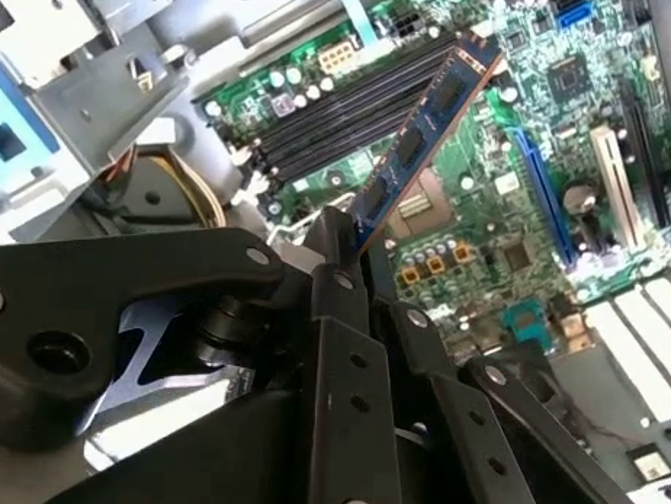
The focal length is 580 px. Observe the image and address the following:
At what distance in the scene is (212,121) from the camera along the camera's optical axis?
343 millimetres

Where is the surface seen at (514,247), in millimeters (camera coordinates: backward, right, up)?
(-383, 119, 3)

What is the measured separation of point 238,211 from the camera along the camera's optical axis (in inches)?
14.97

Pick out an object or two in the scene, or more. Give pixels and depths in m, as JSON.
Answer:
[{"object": "ram", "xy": [421, 138], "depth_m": 0.138}]

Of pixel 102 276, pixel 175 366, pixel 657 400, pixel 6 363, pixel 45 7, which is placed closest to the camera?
pixel 6 363

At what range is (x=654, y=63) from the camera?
0.32 m

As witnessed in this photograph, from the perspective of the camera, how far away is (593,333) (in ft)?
1.27

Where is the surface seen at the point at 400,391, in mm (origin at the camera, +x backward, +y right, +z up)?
(-103, 12, -25)

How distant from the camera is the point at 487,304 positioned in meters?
0.41

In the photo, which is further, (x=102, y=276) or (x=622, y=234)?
(x=622, y=234)

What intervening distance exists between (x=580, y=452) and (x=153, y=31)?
31.5 cm

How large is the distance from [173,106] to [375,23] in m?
0.13

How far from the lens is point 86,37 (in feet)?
0.59

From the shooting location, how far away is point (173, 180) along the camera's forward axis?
368 mm

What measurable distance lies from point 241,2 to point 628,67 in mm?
222

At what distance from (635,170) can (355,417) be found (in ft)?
1.11

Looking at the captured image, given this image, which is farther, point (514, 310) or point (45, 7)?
point (514, 310)

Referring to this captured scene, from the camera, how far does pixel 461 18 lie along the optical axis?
1.032ft
